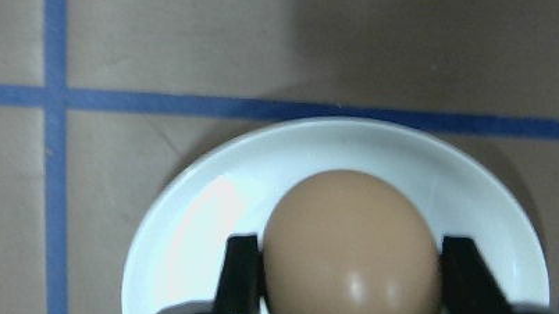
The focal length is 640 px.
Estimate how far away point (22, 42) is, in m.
0.272
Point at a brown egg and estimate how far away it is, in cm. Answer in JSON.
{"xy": [349, 250], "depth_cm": 13.7}
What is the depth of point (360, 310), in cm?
13.2
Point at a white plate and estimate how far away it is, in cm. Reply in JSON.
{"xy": [225, 195], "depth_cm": 27.6}
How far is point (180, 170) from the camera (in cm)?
28.3
